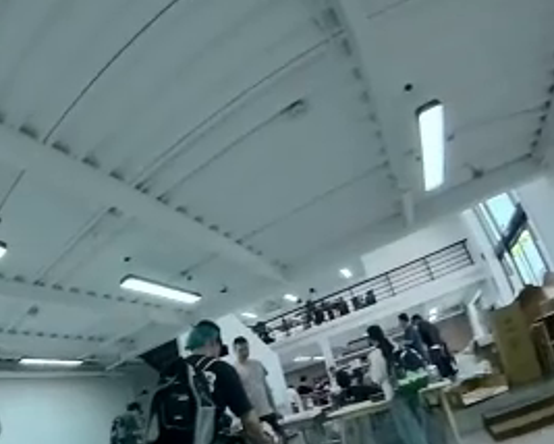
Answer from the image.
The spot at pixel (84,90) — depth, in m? 1.655 metres.
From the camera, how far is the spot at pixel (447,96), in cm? 256.2 centimetres.
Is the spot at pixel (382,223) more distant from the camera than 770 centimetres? Nope.
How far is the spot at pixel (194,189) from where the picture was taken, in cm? 270.4 centimetres.
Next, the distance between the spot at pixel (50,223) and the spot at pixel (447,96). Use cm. 347.4 centimetres.
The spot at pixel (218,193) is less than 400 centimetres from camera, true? Yep.
